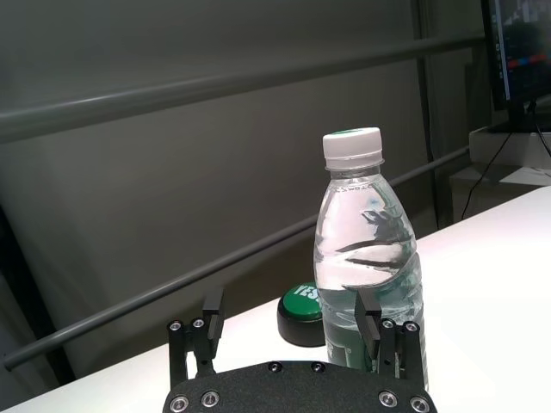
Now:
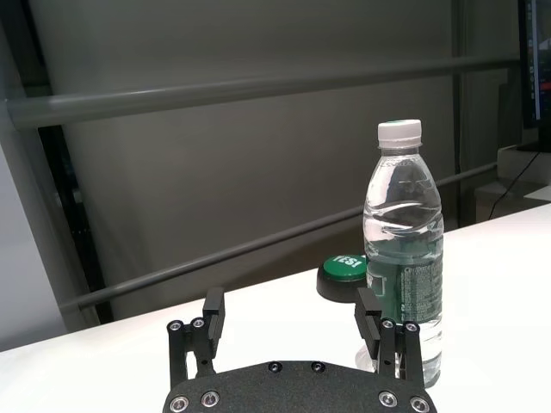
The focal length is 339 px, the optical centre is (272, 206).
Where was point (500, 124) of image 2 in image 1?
[469, 106]
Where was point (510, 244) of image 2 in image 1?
[497, 247]
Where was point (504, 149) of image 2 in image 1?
[475, 132]
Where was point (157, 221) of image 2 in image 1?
[107, 248]
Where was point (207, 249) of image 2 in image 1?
[169, 271]
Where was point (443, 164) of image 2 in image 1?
[414, 152]
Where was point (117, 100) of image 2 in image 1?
[23, 118]
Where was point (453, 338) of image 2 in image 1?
[448, 391]
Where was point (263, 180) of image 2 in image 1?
[225, 189]
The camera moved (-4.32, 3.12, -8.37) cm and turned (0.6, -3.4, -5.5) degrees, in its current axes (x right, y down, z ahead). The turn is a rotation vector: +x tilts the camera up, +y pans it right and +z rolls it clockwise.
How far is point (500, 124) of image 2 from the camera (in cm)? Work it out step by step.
Match in image 1: (469, 106)
Lens distortion: small
Without the rotation = (469, 106) rotated by (-0.6, 3.4, 5.5) degrees = (505, 127)
Disparity in x = 505 - 500 = 5 px, too small to triangulate
Estimated depth ≈ 128.7 cm
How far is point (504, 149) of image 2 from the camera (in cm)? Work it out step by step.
Match in image 1: (475, 132)
Lens distortion: small
Without the rotation = (475, 132) rotated by (-0.6, 3.4, 5.5) degrees = (509, 154)
Disparity in x = 509 - 504 = 5 px, too small to triangulate
Estimated depth ≈ 112.6 cm
